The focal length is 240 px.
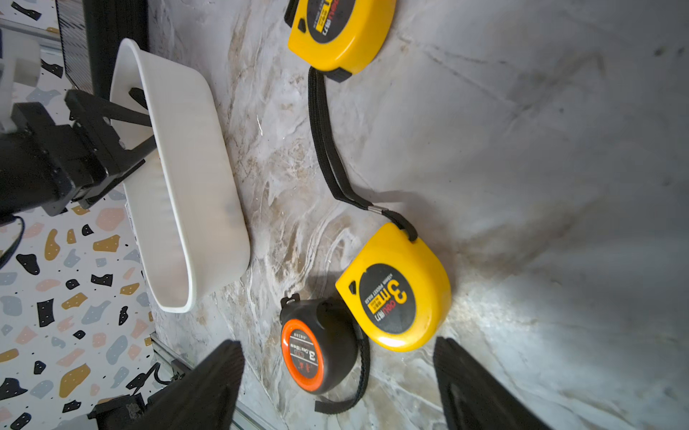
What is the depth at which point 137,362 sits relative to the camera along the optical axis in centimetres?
64.4

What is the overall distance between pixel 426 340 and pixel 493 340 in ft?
0.120

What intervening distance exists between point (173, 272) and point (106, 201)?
20.36 inches

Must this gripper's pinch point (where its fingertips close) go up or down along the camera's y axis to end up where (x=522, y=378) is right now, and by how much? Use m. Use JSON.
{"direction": "down", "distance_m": 0.023}

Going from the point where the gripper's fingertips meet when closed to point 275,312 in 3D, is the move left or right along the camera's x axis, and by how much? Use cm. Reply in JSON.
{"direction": "left", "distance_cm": 6.5}

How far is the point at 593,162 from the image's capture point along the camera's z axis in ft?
0.296

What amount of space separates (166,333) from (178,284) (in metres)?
0.360

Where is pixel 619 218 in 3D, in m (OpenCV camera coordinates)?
(0.102, 0.002, 0.088)

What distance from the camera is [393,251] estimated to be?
12.3cm

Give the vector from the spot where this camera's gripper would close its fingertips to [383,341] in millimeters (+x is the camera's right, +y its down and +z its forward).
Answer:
(23, 14, 35)

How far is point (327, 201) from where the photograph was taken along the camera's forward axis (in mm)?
179

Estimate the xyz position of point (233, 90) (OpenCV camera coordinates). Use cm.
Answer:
(-10.4, -11.2, 23.6)

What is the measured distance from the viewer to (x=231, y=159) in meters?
0.256

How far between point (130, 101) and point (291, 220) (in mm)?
255

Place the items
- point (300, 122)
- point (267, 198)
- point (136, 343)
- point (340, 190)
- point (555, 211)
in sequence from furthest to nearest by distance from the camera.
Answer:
point (136, 343), point (267, 198), point (300, 122), point (340, 190), point (555, 211)

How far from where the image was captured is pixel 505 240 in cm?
11.2

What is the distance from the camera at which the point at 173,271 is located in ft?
1.030

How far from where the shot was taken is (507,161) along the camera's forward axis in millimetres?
107

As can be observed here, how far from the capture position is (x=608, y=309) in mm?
94

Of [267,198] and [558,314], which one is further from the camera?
[267,198]

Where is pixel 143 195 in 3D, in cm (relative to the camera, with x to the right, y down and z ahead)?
(-25.3, -2.2, 31.2)

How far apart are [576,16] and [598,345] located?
0.118 metres

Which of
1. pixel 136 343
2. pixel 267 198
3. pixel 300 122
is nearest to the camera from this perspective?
pixel 300 122

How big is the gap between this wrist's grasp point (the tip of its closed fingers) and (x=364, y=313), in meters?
0.045

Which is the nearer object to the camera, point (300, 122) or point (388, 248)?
point (388, 248)

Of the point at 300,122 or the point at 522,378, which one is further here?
the point at 300,122
